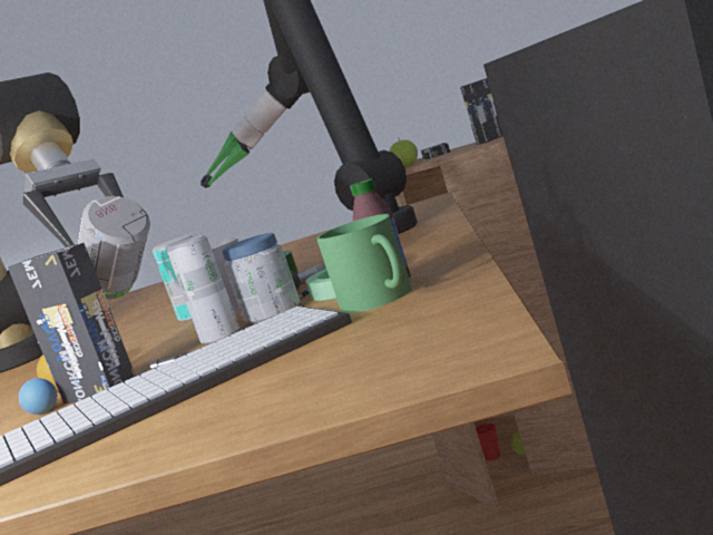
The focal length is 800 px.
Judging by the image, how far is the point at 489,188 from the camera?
2.129 meters

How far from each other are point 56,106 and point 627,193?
753mm

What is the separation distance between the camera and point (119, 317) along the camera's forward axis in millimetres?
1485

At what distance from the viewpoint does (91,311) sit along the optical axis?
36.21 inches

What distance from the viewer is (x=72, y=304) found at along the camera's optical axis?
35.67 inches

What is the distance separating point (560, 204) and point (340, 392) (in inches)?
27.15

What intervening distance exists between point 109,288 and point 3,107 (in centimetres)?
27.9

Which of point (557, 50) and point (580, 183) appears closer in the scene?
point (557, 50)

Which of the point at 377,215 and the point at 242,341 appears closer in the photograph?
the point at 242,341

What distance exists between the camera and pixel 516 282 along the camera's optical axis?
7.143ft

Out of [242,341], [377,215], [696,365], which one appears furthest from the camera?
[377,215]

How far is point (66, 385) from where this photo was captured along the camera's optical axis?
951 millimetres

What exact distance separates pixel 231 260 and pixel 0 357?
508 millimetres

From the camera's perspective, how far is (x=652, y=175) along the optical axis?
0.731 metres

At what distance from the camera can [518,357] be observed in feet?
2.090

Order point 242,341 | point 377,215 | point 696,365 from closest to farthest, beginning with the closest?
point 696,365 → point 242,341 → point 377,215

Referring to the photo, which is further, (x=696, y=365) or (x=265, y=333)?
(x=265, y=333)

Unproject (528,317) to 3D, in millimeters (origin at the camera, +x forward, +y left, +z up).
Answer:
(727, -156, -45)

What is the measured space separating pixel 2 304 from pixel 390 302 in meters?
0.719

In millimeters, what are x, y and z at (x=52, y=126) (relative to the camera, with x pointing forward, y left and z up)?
(1070, 405, 188)

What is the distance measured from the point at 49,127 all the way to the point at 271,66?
674 millimetres

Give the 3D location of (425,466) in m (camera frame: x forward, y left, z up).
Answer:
(2.594, -0.222, -0.643)

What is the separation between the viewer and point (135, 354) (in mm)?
1111
